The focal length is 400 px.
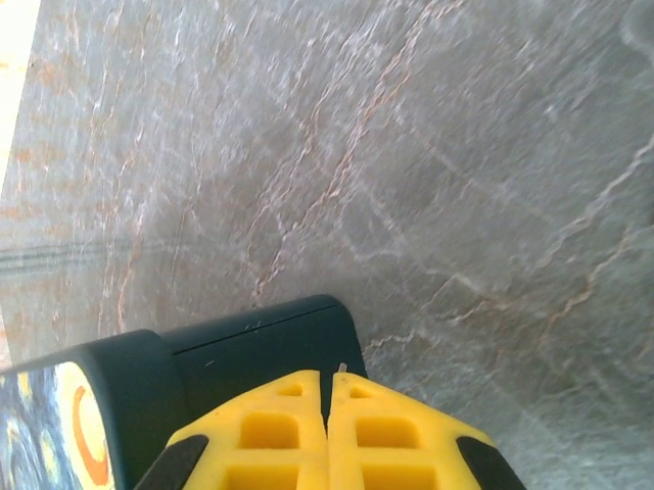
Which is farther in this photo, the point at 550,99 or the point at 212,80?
the point at 212,80

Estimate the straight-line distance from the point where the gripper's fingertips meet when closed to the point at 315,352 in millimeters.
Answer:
20

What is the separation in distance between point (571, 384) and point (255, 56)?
14.5 centimetres

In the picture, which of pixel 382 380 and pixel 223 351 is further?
pixel 382 380

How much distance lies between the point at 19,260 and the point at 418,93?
0.55 metres

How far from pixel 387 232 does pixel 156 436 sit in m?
0.08

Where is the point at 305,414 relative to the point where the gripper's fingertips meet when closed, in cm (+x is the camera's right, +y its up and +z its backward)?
(-0.5, 0.4, 2.2)

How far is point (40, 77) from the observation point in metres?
0.35

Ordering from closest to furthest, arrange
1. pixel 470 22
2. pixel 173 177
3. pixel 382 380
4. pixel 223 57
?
pixel 470 22 → pixel 382 380 → pixel 223 57 → pixel 173 177

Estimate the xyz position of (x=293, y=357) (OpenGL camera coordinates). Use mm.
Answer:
(-10, -31, -106)

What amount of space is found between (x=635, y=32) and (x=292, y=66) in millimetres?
97

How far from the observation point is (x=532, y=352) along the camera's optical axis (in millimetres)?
93

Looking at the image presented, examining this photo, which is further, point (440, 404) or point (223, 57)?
point (223, 57)

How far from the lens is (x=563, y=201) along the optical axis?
86 millimetres

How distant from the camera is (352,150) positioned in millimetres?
124

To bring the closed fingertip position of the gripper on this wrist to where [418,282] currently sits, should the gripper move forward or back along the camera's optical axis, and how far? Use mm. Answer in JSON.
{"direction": "forward", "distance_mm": 18}

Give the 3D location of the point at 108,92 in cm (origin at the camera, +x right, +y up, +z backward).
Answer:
(-14.0, 9.4, -24.9)

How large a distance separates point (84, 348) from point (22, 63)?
1.440 ft

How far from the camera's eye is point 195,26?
0.578 feet

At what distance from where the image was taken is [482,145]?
0.10 metres

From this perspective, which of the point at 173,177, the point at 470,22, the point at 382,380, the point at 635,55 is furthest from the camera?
the point at 173,177

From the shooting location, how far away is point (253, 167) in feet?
0.51

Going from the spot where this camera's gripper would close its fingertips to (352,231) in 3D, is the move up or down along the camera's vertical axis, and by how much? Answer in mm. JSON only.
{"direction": "up", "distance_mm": 38}

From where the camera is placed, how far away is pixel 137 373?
79 mm

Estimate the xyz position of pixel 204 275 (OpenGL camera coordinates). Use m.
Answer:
(-0.060, -0.016, -0.189)

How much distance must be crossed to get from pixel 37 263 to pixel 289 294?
0.40 meters

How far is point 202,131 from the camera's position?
179mm
